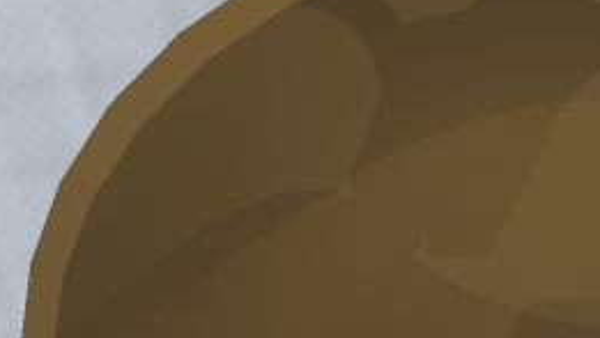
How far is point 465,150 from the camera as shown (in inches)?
3.59

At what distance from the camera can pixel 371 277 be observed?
101 mm

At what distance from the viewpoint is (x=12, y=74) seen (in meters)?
0.099

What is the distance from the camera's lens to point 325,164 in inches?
3.65

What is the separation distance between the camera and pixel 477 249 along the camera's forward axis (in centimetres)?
9.7

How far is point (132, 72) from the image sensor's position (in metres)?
0.097

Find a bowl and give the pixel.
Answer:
[575,235]

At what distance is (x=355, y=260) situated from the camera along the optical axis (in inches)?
3.93

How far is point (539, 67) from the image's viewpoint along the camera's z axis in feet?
0.275
